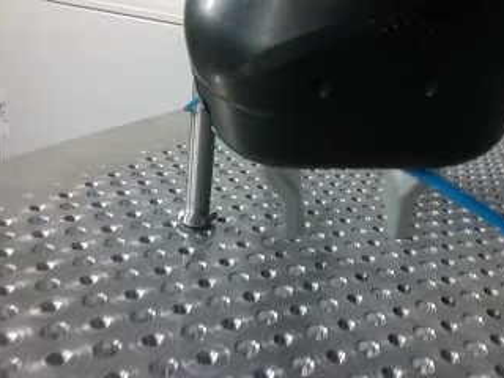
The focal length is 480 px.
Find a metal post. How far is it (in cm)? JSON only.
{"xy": [197, 216], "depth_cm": 24.2}
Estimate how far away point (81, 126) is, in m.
1.362
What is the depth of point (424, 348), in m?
0.182
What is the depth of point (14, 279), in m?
0.180
